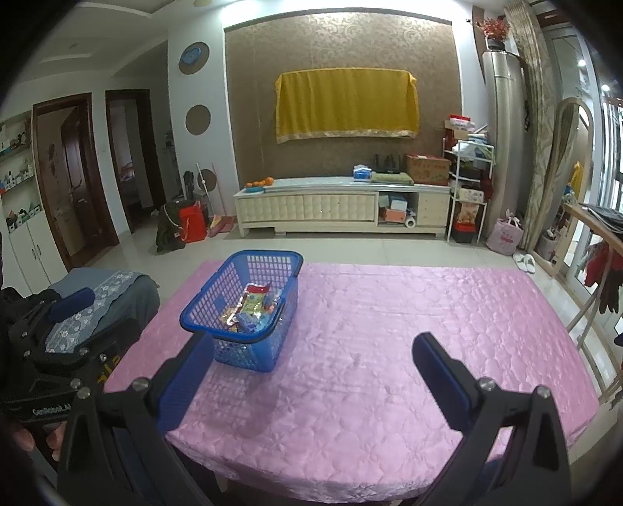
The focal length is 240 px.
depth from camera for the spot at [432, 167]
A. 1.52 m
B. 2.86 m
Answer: A.
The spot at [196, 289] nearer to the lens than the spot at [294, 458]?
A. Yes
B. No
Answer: B.
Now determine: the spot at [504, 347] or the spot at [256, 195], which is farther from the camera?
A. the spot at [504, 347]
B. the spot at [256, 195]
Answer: B.
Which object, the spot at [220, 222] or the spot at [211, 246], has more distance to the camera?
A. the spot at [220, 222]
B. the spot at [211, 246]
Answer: A.
